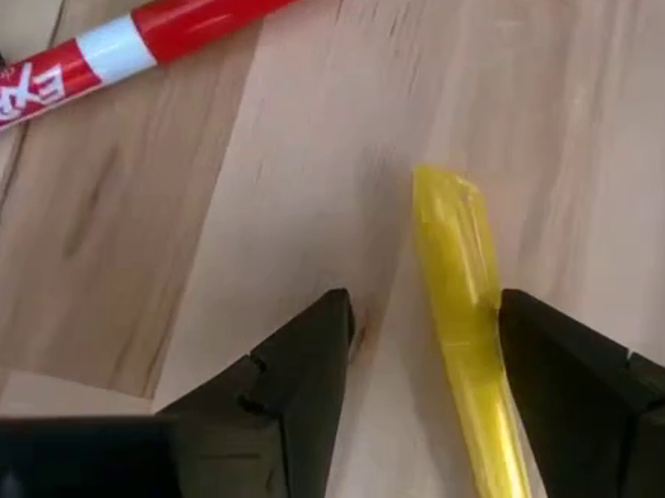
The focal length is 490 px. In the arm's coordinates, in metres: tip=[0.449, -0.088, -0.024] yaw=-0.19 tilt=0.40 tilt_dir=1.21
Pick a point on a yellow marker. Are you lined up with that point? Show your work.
Yellow marker: at (461, 305)
Going straight down, the gripper lands at: (429, 310)
Offset right in the picture: about 0.004 m
Offset up in the picture: about 0.003 m
Picture right, in the arm's axes = (cos(yaw), sin(yaw)) = (cos(-0.19), sin(-0.19)) = (0.982, -0.189)
Picture up, in the arm's axes = (-sin(yaw), cos(yaw)) = (0.189, 0.982)
Move = offset right * picture right + offset up * picture up = 0.004 * (0.982, -0.189) + 0.003 * (0.189, 0.982) = (0.004, 0.002) m
Goal = tip + move = (0.449, -0.088) + (0.004, 0.002) = (0.453, -0.086) m
Distance to move = sqrt(0.004^2 + 0.002^2) = 0.004 m
Lined up (within 0.02 m)? 0.004 < 0.02, so yes
